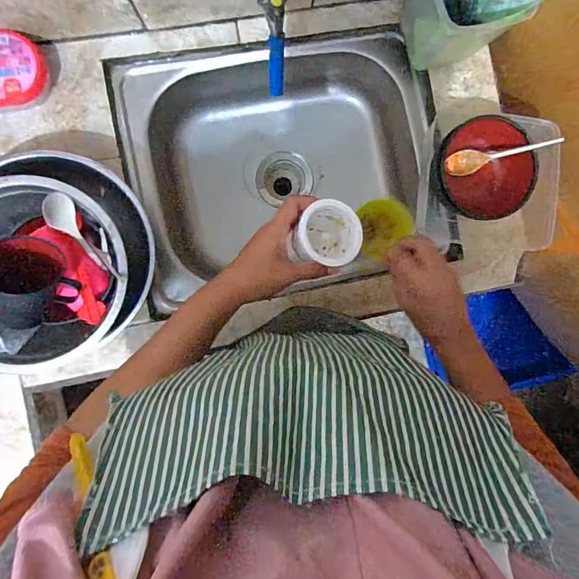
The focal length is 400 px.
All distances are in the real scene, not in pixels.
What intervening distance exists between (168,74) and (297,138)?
10.27 inches

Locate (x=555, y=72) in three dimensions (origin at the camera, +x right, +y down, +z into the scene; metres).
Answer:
(0.404, -0.331, 0.559)

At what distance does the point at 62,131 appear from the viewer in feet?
1.943

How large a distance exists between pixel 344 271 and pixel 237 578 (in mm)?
473

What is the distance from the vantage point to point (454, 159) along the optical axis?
585 mm

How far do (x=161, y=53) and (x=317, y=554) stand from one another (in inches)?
25.94

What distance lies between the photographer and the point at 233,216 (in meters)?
0.804

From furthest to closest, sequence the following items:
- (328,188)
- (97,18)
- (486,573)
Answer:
(328,188), (97,18), (486,573)

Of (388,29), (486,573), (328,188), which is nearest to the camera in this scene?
(486,573)

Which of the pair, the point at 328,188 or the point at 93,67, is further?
the point at 328,188

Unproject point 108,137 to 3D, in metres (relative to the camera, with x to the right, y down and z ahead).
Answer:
(-0.273, -0.232, 0.598)

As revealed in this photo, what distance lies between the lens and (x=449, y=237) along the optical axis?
639 mm

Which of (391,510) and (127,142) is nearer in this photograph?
(391,510)

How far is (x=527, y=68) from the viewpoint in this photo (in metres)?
0.601

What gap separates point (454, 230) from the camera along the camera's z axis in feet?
2.081

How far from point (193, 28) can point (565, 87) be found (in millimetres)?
572

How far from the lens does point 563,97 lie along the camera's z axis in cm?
57.5

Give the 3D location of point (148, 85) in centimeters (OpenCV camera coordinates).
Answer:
(-21.8, -31.8, 60.0)

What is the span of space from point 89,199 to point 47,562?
1.330 feet

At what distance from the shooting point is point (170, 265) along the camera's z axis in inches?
25.16

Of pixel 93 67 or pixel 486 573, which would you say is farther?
pixel 93 67

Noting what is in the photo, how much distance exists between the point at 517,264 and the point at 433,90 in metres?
0.315

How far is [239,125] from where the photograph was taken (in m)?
0.746
